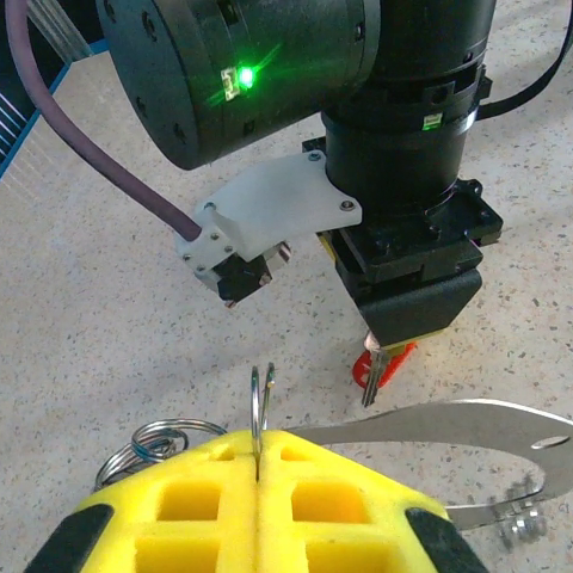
Scanning the photo from the right edge inward, does the small green light at (245, 74) show up later than the small key at (380, 358)?

yes

If a scanner bar swept this photo starting at its right side, which would it pass over later, the small green light at (245, 74) or the small key at (380, 358)?

the small green light

With fake shallow focus locked on the nearest part of the scene, which of the small green light at (245, 74) or the small key at (380, 358) would look softer?

the small key

Using a depth slice that isolates whichever of the small key at (380, 358) and the small green light at (245, 74) is nearer, would the slice exclude the small green light at (245, 74)?

no

